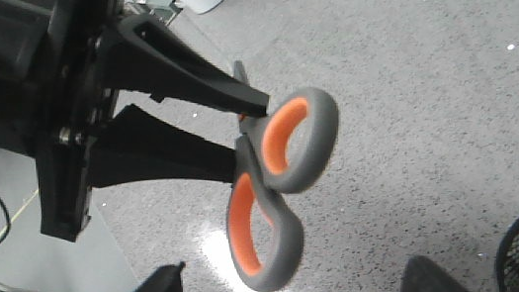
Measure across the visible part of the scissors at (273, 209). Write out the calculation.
Actual size ≈ 6.8 cm
Opposite edges: (260, 291), (293, 93)
Apparent size = √((293 - 260)² + (291 - 93)²) = 201 px
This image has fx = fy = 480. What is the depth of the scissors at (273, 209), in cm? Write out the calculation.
Depth = focal length × actual size / apparent size = 480 × 6.8 / 201 = 16.2 cm
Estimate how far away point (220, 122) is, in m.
0.72
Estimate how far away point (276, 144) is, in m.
0.17
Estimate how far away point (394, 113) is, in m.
0.50
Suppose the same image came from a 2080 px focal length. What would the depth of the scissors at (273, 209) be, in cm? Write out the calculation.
Depth = focal length × actual size / apparent size = 2080 × 6.8 / 201 = 70.4 cm
